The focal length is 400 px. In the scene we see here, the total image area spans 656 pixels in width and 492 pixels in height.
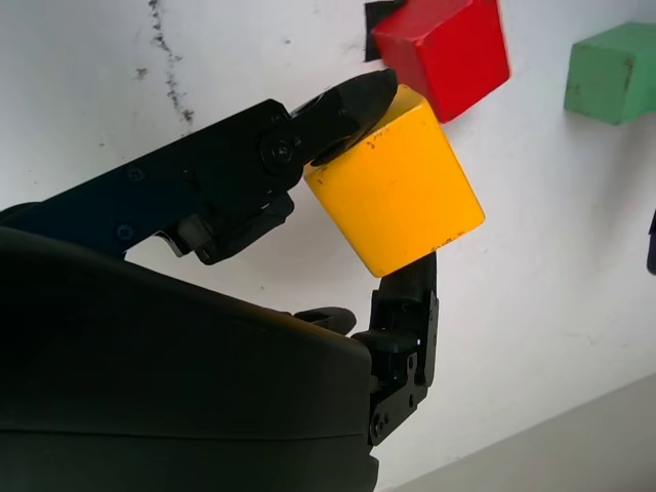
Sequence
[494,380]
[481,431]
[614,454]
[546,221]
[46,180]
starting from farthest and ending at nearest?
1. [614,454]
2. [481,431]
3. [494,380]
4. [546,221]
5. [46,180]

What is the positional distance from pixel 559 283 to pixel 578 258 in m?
0.03

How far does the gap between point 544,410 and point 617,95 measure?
0.54 metres

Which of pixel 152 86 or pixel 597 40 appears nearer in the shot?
pixel 152 86

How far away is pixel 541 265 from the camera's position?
0.41 m

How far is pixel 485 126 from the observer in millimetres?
285

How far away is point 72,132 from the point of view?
19.5cm

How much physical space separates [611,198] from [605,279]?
12.9 centimetres

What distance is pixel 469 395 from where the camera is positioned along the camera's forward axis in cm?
51.0

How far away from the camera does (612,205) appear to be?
0.40 m

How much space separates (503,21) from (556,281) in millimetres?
291

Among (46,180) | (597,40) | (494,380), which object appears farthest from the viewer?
(494,380)

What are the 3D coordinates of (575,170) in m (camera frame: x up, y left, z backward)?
(0.066, -0.207, -0.347)

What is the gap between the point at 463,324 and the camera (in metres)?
0.41

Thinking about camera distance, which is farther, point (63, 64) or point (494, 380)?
point (494, 380)

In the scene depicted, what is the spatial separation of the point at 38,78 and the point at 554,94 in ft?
1.04

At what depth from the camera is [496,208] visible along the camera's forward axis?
1.106ft

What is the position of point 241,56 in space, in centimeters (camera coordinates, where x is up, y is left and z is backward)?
(9.7, 4.9, -20.4)

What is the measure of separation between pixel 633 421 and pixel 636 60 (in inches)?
35.40

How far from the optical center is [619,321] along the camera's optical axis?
1.807 ft

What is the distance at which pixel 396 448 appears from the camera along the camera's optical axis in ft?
1.71

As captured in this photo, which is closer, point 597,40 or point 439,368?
point 597,40

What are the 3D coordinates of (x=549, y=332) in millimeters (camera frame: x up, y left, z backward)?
(-106, -263, -495)
